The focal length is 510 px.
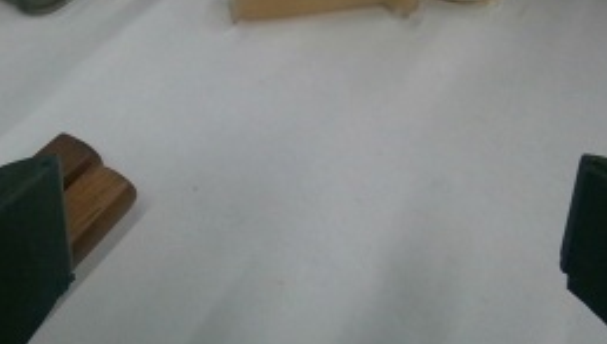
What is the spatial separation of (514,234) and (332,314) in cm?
6.4

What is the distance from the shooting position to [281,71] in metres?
0.192

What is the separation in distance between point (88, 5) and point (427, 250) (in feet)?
0.533

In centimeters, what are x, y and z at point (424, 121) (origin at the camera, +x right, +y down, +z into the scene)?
(4.3, -1.8, 18.6)

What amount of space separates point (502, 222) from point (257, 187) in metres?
0.077

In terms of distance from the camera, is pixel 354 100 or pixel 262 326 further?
pixel 354 100

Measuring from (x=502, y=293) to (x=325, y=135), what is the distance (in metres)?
0.072

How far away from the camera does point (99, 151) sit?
0.530ft

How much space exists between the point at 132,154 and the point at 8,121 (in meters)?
0.045

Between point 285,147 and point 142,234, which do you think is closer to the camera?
point 142,234

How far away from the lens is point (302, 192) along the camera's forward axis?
0.162 m

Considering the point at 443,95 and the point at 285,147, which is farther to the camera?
the point at 443,95

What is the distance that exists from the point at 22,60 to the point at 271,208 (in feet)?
0.365

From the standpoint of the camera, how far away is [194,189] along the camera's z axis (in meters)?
0.158

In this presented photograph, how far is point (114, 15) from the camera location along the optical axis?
201 millimetres

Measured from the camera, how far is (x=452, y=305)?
5.78 inches

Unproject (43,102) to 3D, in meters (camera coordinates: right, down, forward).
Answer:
(-0.091, -0.024, 0.171)

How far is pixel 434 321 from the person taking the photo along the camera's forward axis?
0.143m

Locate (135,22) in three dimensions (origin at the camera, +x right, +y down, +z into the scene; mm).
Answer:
(-68, -61, 200)

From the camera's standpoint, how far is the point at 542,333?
14.5 centimetres

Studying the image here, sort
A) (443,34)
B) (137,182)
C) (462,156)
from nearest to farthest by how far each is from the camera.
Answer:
(137,182), (462,156), (443,34)

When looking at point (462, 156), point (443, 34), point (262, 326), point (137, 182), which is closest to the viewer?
point (262, 326)

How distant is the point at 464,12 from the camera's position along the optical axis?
22.7 cm
